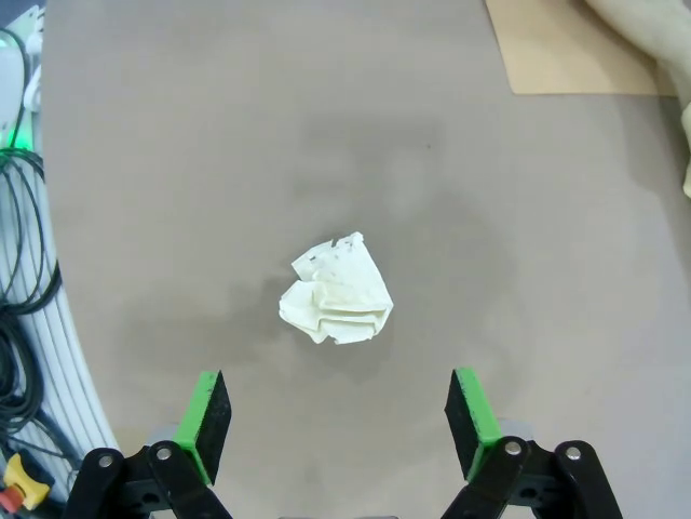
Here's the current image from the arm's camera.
### How much jaw opening does the crumpled paper near (x=337, y=290) require?
About 0.06 m

### In the actual world, the desk near (x=540, y=270) is how far from the crumpled paper near (x=337, y=290)?
About 0.13 m

### depth from camera for the desk near (x=540, y=270)
About 0.23 m

